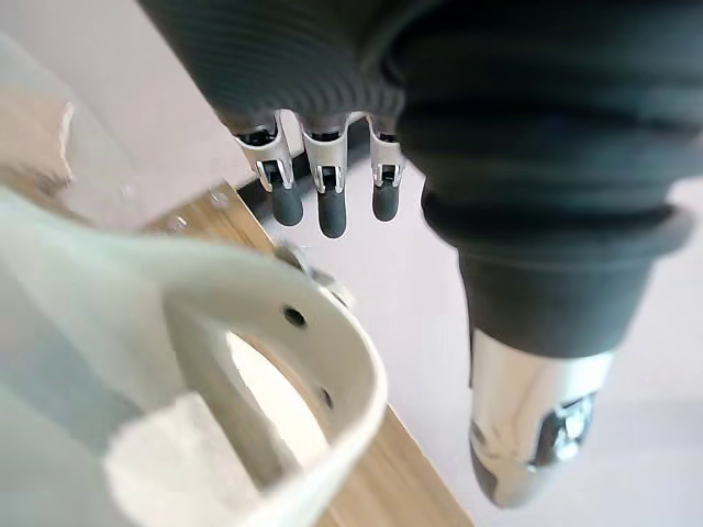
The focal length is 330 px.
In camera coordinates, the point at (332, 360) has a depth of 95 mm.
In camera coordinates, the point at (30, 475) has a depth of 96 mm.
In camera coordinates, the point at (271, 287) has a depth of 87 mm.
In camera coordinates, the point at (261, 497) has a depth of 90 mm.
In camera coordinates, the point at (238, 359) has a depth of 111 mm.
In camera coordinates, the point at (255, 313) has a depth of 96 mm.
